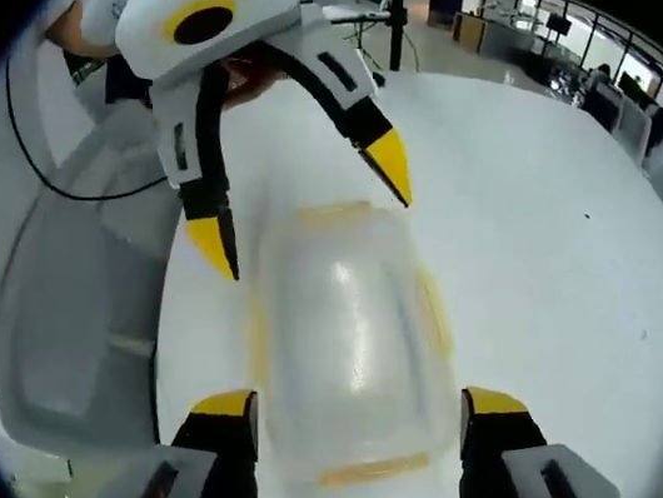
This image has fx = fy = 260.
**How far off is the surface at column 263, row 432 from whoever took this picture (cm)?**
about 17.4 centimetres

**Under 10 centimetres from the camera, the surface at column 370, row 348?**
no

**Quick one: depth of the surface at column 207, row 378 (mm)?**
about 200 millimetres

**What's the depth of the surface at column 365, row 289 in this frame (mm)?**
about 235 millimetres

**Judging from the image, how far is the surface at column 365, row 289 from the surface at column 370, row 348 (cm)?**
about 5.4 centimetres

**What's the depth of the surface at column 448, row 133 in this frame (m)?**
about 0.370 metres

